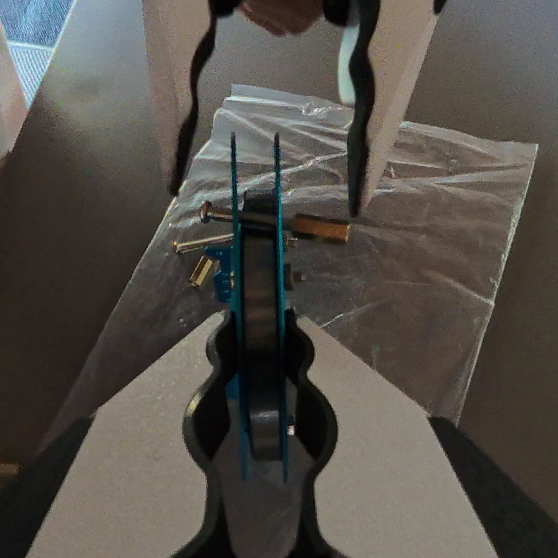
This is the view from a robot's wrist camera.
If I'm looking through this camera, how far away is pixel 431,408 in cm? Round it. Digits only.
22
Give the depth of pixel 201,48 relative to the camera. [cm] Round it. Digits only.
17
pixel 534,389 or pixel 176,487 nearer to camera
pixel 176,487
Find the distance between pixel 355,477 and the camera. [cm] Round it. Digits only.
8
